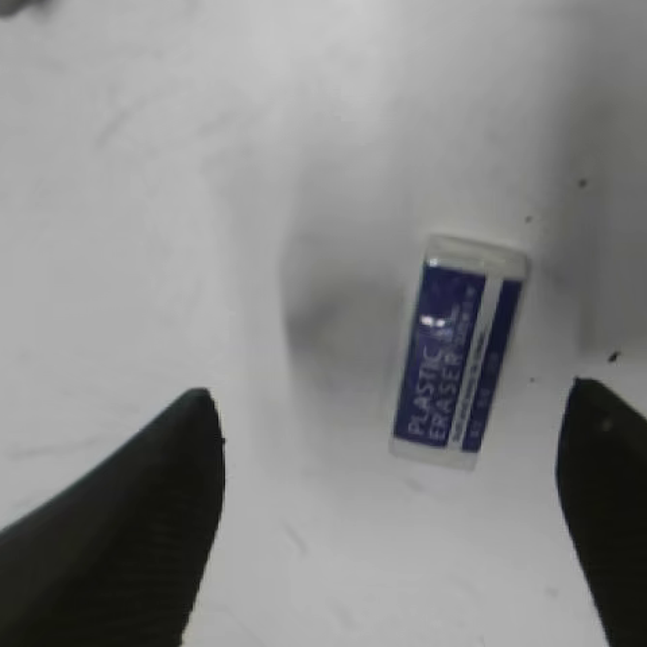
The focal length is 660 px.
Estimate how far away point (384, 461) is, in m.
0.158
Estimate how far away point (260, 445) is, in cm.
15.9
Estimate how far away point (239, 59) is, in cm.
11.8
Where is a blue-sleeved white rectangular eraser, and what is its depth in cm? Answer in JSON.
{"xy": [473, 279], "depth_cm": 12.5}
